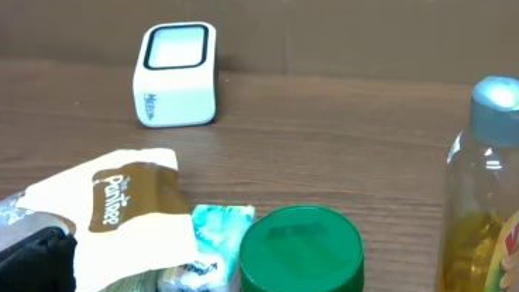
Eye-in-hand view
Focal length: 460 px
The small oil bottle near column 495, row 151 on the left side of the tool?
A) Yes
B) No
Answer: B)
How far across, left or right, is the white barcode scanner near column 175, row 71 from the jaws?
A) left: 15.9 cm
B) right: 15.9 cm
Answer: A)
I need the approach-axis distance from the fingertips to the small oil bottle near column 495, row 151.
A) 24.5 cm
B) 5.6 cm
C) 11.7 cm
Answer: C)
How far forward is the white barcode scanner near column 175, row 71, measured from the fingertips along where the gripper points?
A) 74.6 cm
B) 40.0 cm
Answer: B)
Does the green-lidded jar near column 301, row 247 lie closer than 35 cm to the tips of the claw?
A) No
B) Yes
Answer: B)
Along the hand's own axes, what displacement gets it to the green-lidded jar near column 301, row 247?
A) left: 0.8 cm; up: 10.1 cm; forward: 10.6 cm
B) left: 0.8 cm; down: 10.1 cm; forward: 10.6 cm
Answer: B)
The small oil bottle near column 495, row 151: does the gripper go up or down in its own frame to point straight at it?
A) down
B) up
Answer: A)
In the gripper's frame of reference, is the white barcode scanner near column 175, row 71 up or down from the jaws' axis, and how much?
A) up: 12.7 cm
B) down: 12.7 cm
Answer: B)
